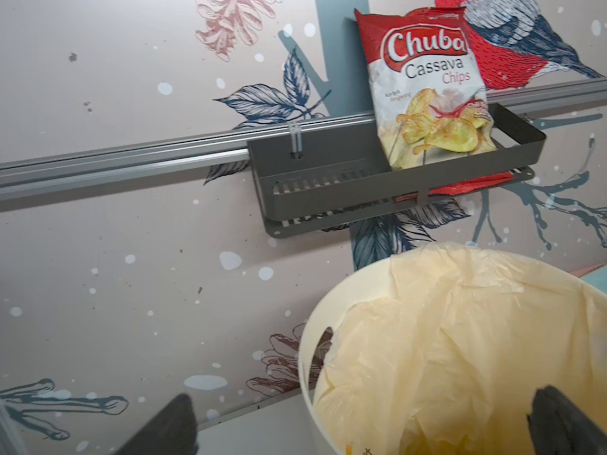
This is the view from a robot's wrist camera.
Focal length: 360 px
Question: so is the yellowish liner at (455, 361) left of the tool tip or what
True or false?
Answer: False

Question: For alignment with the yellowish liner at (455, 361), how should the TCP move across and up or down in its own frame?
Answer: Right 11.4 cm and down 25.1 cm

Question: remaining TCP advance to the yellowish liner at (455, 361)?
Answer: Approximately 23.2 cm

